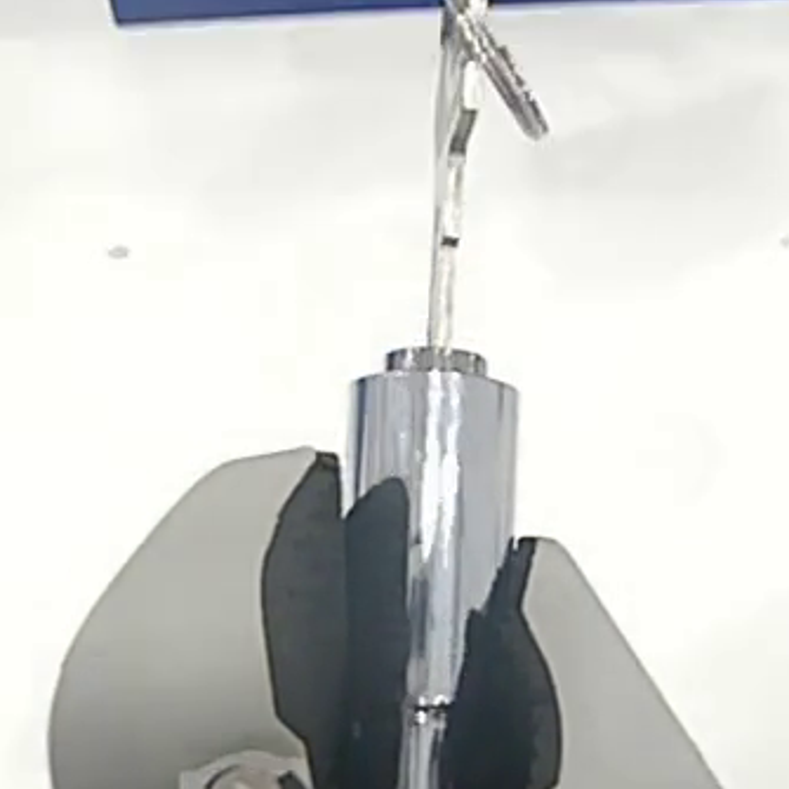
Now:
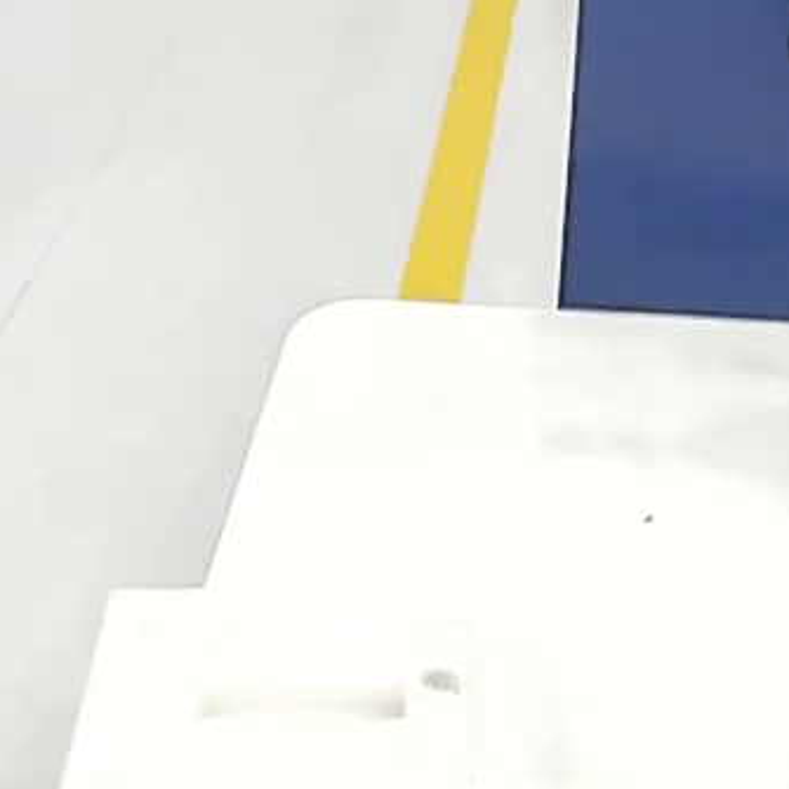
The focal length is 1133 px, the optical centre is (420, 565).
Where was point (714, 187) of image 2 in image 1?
out of view
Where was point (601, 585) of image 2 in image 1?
[28, 340]
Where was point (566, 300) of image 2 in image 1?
[124, 50]
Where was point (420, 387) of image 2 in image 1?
out of view
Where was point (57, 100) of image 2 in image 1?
out of view
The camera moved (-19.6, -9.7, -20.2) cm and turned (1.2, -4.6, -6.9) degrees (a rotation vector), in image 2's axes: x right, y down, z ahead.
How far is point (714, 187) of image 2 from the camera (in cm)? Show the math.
Match in image 1: out of view, so can't triangulate
Depth by eye ≈ 76.9 cm
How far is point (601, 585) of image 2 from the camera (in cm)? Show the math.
Match in image 1: (28, 340)
Lens distortion: small
With the camera's turn undone = (28, 340) rotated by (-1.2, 4.6, 6.9) degrees = (156, 331)
Disparity in x = 156 - 601 = -445 px
Pixels from centre = 156 - 420 = -264 px
Depth = (focal length × move right - pixels from centre × move ahead) / disparity = (1133 × (-19.6) - (-264) × (-20.2)) / (-445) = (-22206.8 - 5332.8) / (-445) = -27539.6 / (-445) = 61.9 cm
